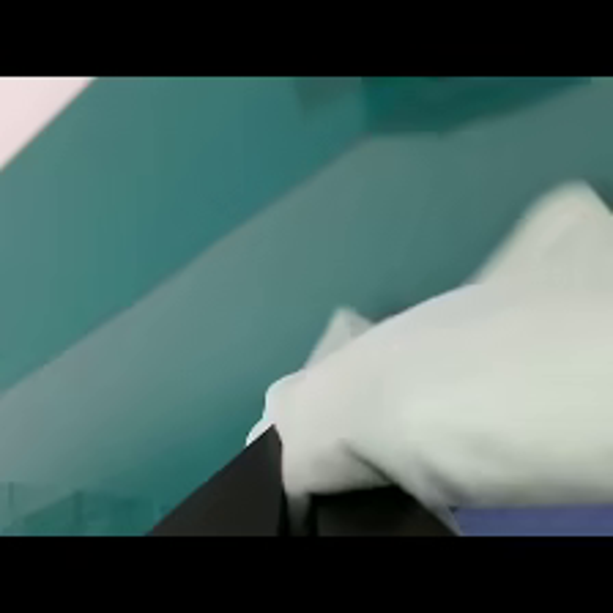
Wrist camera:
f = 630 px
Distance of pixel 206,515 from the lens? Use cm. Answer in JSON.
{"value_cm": 10.9}
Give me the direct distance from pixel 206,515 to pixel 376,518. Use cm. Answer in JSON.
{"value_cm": 3.1}
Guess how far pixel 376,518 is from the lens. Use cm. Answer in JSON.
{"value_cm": 11.3}
